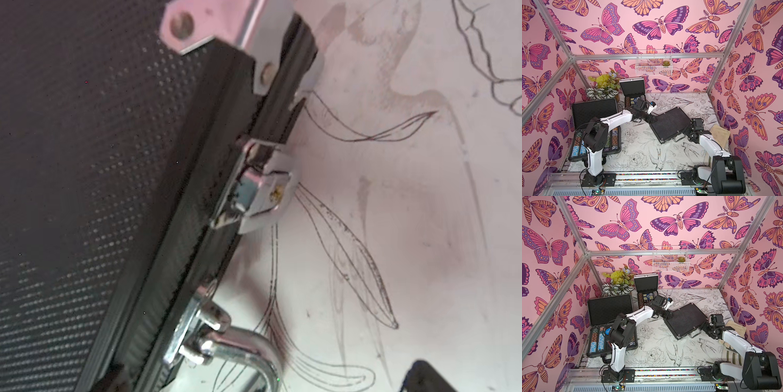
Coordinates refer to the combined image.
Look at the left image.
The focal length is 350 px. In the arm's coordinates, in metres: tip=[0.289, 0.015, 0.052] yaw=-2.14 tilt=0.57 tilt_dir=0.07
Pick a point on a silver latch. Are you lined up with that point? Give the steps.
Silver latch: pixel (264, 197)
Where the gripper would land: (311, 322)
Gap right in the picture ≈ -0.006 m
Gap up in the picture ≈ 0.047 m
Picture right, in the arm's axes = (cos(yaw), sin(yaw)) = (cos(-2.14), sin(-2.14)) = (-0.539, -0.842)
Picture up, in the arm's axes = (-sin(yaw), cos(yaw)) = (0.842, -0.539)
Move = gap right × picture right + gap up × picture up = -0.006 × (-0.539, -0.842) + 0.047 × (0.842, -0.539) = (0.043, -0.020) m
New position = tip + move = (0.289, 0.015) + (0.043, -0.020) = (0.332, -0.005) m
Length of the move = √(0.043² + (-0.020)²) = 0.047 m
Lined up (within 0.02 m)? 0.047 ≥ 0.02, so no
